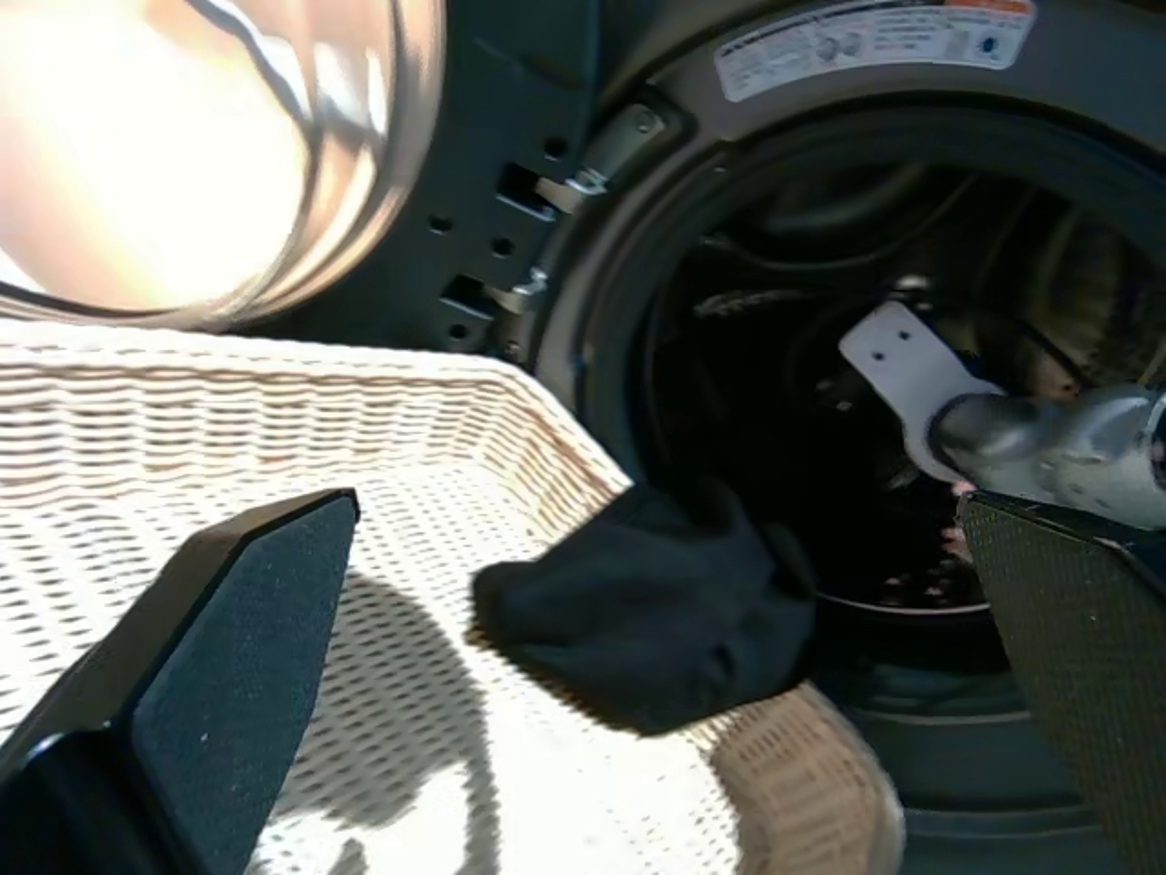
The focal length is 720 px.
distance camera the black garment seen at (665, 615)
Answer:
~34.7cm
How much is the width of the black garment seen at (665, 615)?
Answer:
~11.7cm
